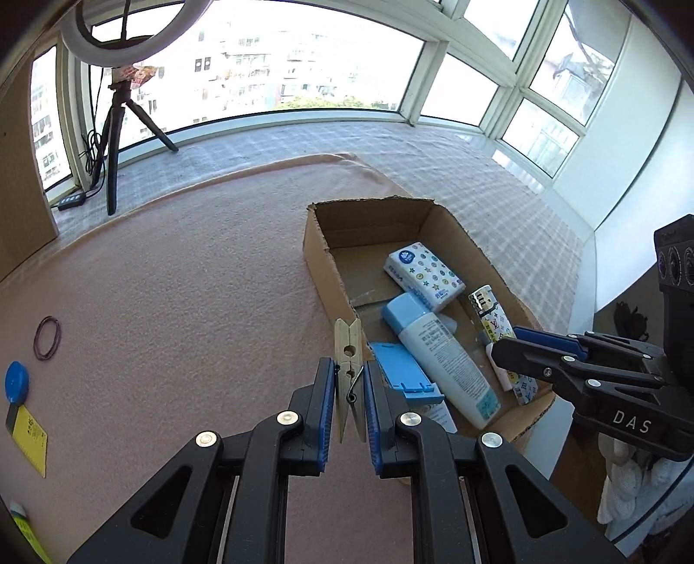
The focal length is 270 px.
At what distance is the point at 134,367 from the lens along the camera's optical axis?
17.1cm

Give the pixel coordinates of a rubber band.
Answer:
(47, 337)

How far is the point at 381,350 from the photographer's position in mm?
222

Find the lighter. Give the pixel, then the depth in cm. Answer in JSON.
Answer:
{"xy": [492, 315], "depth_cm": 14.8}

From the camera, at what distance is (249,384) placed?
0.644ft

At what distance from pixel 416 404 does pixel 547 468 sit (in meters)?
0.225

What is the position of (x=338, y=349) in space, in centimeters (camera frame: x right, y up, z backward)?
(-0.5, -2.5, -12.5)

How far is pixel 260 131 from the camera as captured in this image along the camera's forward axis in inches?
18.42

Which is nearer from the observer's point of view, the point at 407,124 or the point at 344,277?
the point at 344,277

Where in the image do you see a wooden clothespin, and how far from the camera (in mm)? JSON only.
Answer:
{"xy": [348, 347], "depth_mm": 126}

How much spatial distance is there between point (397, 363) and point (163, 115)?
58.5 centimetres

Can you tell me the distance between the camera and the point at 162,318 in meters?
0.204

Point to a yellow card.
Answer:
[28, 438]

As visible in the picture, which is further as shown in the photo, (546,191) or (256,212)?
(546,191)

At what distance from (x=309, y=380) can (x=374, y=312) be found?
0.303 ft

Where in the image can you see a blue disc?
(16, 382)

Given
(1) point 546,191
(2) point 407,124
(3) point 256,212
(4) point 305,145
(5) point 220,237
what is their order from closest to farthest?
(5) point 220,237 < (3) point 256,212 < (4) point 305,145 < (2) point 407,124 < (1) point 546,191

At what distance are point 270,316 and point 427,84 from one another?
84.4 cm

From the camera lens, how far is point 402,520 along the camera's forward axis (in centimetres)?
15.5

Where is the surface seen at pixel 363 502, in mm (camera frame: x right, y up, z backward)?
(11, -159, -161)

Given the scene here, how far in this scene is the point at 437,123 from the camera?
836 mm

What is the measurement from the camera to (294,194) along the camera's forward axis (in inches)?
13.73

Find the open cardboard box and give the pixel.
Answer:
(319, 265)
